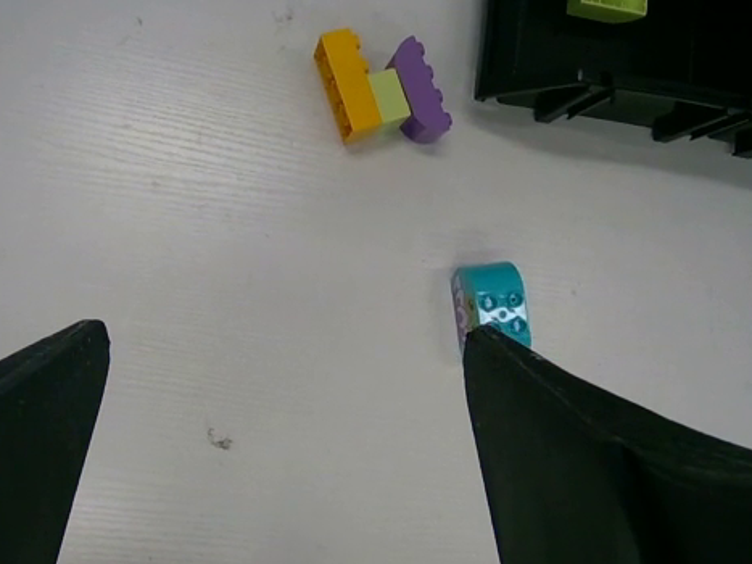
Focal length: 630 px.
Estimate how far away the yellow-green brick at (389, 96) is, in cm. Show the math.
Actual size ≈ 3.5 cm
Edges: (383, 72), (398, 126)
Apparent size = √((398 - 383)² + (126 - 72)²) = 56 px
Depth = focal length · actual size / apparent size = 630 · 3.5 / 56 = 39.4 cm
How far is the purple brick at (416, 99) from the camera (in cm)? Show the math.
Actual size ≈ 5.9 cm
Edges: (397, 50), (433, 140)
Apparent size = √((433 - 397)² + (140 - 50)²) = 97 px
Depth = focal length · actual size / apparent size = 630 · 5.9 / 97 = 38.3 cm
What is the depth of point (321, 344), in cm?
39.6
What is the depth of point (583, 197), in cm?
42.7
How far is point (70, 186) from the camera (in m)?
0.384
